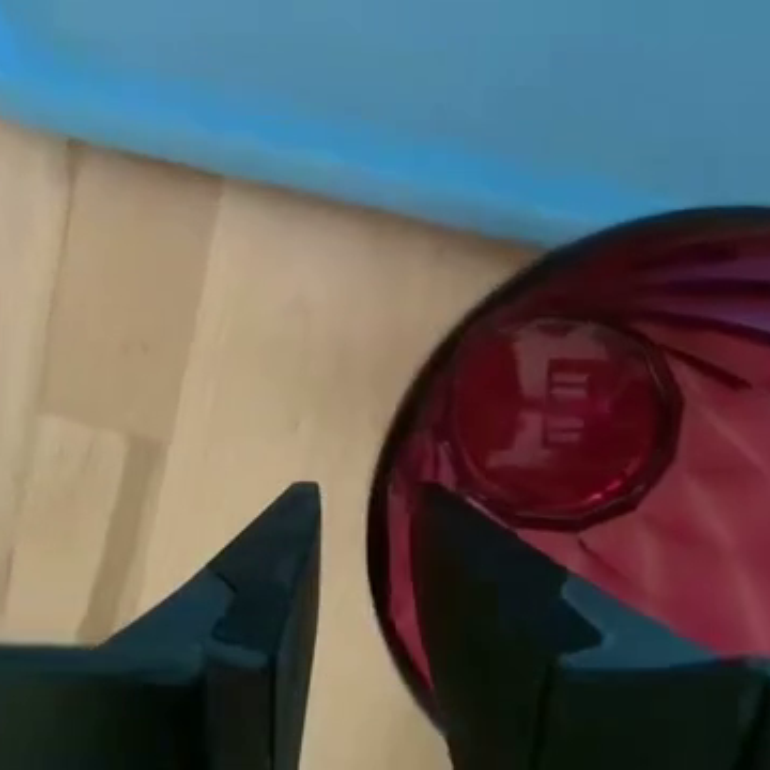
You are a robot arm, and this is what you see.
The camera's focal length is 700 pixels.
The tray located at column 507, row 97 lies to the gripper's right.
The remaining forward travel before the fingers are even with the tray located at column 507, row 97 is 10.9 cm.
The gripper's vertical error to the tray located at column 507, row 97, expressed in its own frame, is 6.7 cm up.
